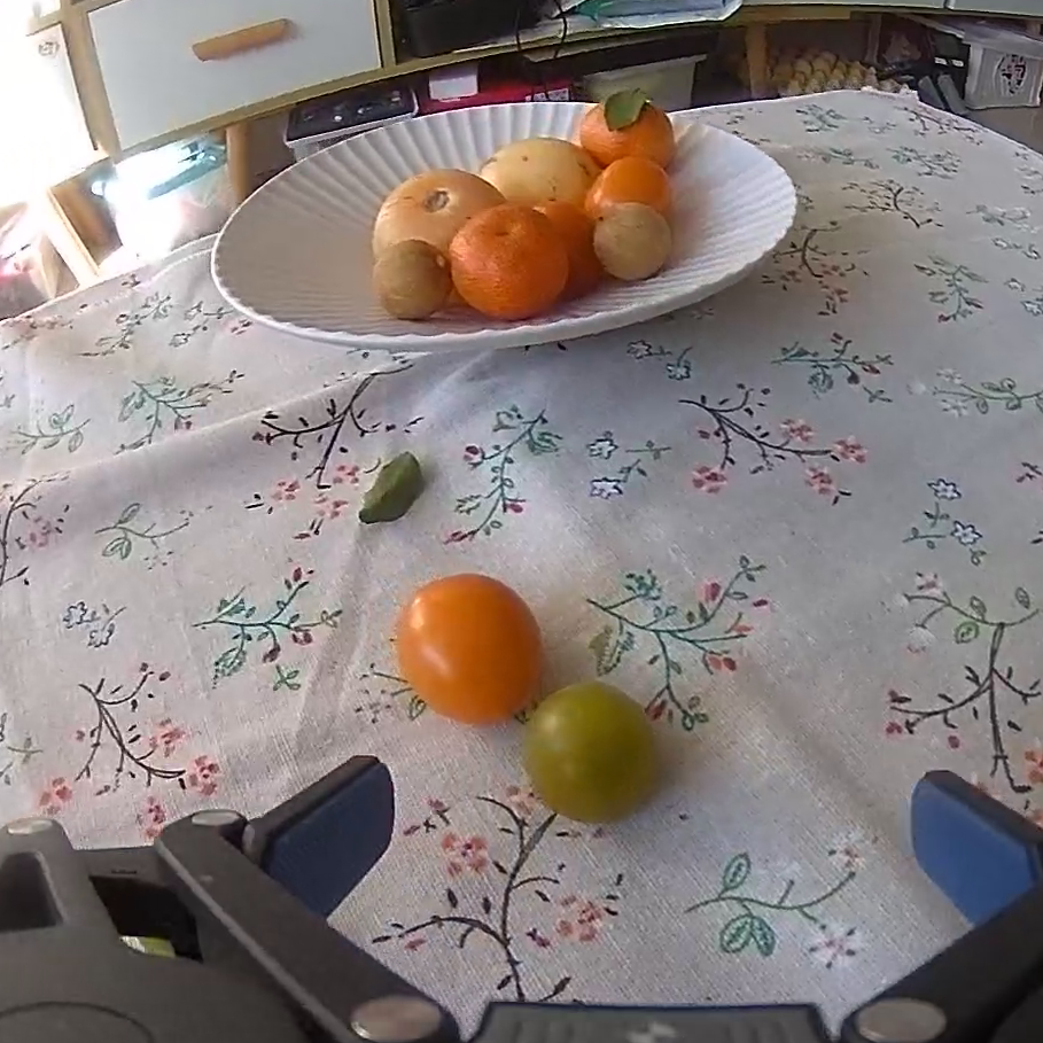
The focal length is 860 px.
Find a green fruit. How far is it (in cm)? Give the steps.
Location: (591, 755)
Endpoints: (589, 682), (589, 822)
Size in pixels = 822 - 682 = 140 px
Real size ≈ 2.9 cm
Distance = focal length × real size / size in pixels = 860 × 2.9 / 140 = 17.8 cm
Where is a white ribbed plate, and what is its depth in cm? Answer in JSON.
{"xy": [290, 258], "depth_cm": 27.5}
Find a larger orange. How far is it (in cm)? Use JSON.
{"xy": [507, 258], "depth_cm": 24.2}
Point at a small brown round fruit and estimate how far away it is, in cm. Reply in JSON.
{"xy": [629, 238], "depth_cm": 26.3}
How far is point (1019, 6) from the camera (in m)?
1.301
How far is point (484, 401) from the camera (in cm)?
26.6
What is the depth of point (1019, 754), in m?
0.182
